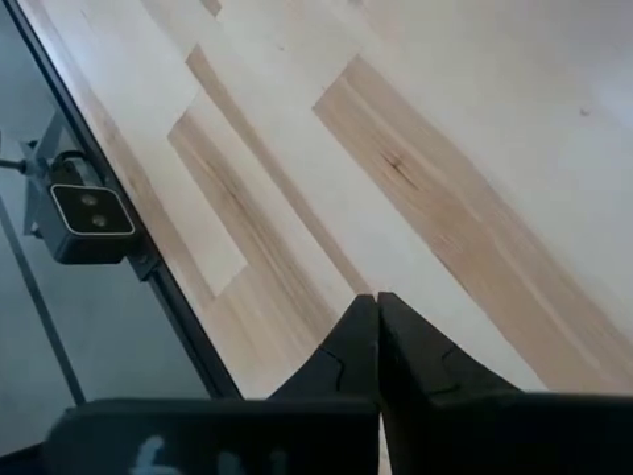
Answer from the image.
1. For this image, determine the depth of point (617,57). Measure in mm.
Around 160 millimetres
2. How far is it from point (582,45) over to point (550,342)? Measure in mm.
Around 120 millimetres
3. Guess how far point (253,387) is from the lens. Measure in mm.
Around 245 millimetres
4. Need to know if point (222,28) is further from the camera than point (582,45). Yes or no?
Yes
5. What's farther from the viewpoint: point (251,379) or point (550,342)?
Point (251,379)
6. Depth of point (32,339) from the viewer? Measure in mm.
Around 1801 millimetres
